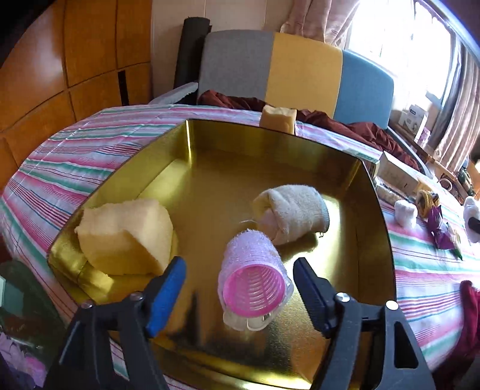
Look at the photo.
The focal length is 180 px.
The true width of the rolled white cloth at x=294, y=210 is 53 mm.
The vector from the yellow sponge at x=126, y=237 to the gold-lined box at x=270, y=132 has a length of 224 mm.
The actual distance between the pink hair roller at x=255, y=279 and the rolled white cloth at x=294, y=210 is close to 72 mm.
